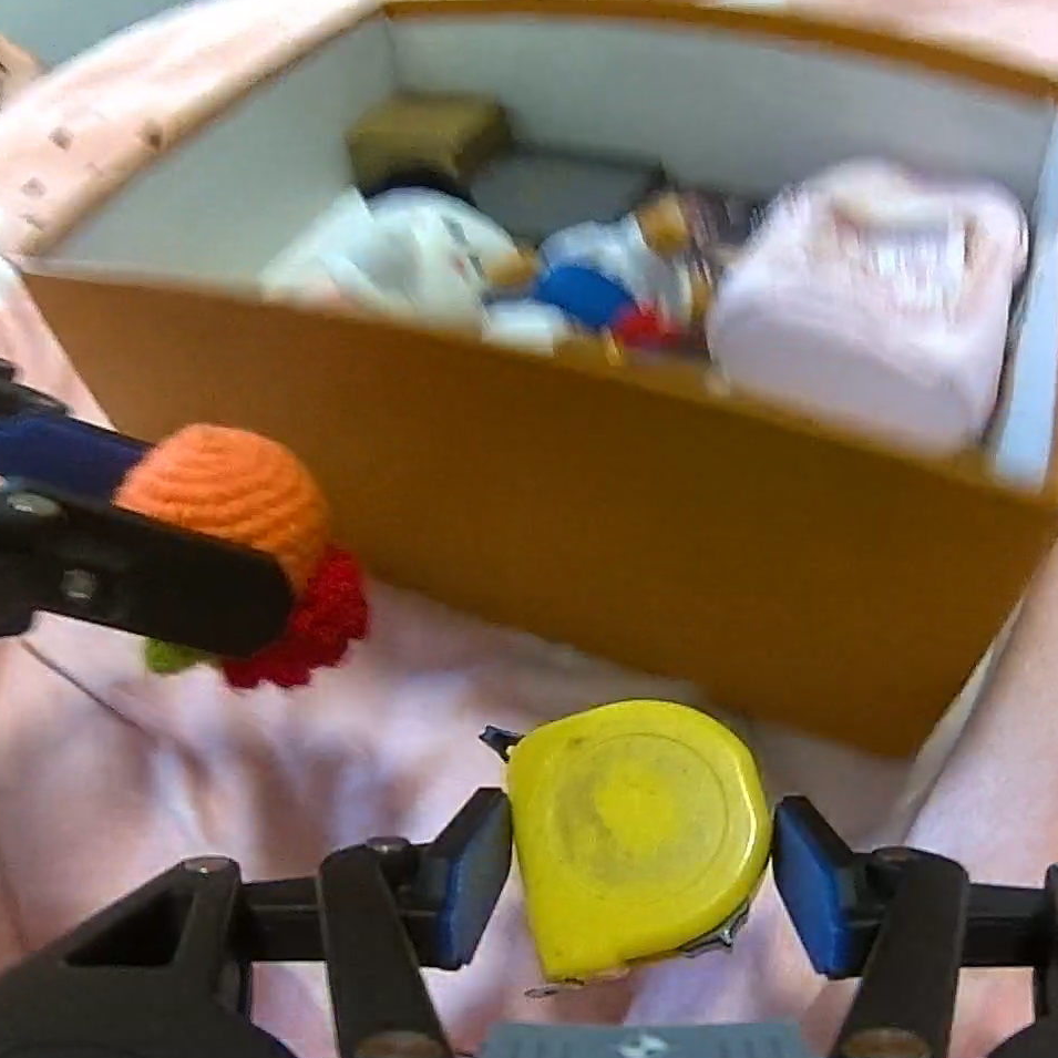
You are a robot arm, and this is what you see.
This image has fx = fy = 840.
* **the yellow tape measure measured width (inches):** 1.6
* **the orange-rimmed box camera range (inches):** 6.8
* **distance camera to the yellow tape measure (inches):** 5.1
